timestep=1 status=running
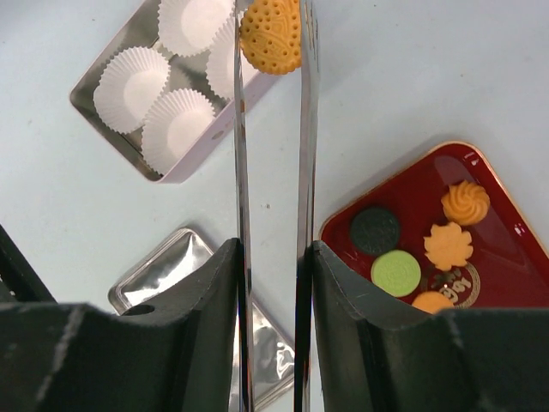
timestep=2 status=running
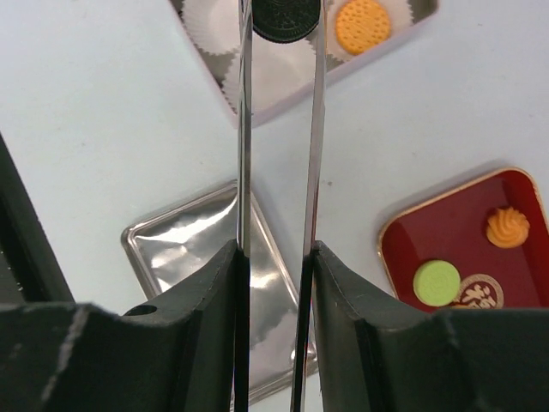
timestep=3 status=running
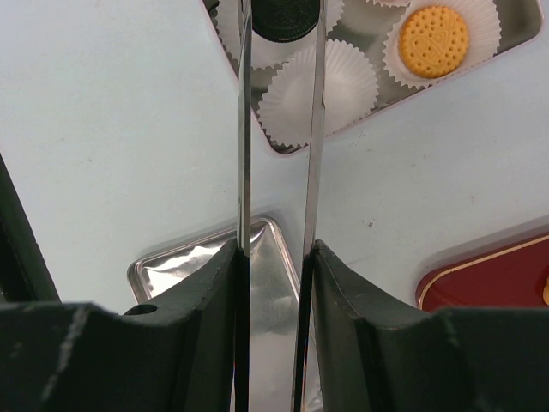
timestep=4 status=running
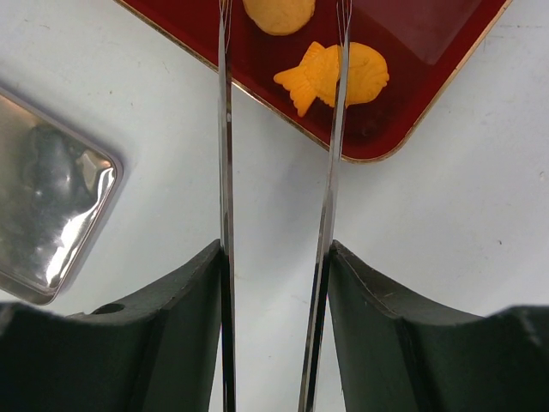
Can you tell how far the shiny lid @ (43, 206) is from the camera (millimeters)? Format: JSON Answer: {"result_mm": 220}
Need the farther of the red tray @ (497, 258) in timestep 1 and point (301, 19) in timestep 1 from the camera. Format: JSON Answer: {"result": "red tray @ (497, 258) in timestep 1"}
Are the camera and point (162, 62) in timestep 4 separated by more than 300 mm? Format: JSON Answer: {"result": false}
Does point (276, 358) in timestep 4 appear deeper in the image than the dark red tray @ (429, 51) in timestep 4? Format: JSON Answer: {"result": true}
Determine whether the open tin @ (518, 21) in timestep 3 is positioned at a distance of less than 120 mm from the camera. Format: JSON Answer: {"result": false}
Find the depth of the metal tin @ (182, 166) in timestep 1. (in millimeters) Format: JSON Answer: {"result_mm": 301}
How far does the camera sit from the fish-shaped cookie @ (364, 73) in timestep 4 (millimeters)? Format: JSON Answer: {"result_mm": 184}
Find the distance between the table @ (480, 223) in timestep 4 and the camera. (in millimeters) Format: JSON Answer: {"result_mm": 225}
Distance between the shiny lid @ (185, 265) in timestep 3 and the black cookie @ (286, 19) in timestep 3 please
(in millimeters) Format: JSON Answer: {"result_mm": 182}
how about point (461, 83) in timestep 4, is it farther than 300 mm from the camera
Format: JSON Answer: {"result": false}
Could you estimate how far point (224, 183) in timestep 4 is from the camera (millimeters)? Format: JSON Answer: {"result_mm": 219}
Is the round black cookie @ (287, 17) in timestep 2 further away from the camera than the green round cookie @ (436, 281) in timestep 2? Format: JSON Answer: {"result": false}
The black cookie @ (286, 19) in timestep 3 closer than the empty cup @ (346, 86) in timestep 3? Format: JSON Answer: {"result": true}
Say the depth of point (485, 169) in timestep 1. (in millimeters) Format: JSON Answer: {"result_mm": 294}
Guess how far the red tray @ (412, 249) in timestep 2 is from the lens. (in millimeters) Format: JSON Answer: {"result_mm": 320}
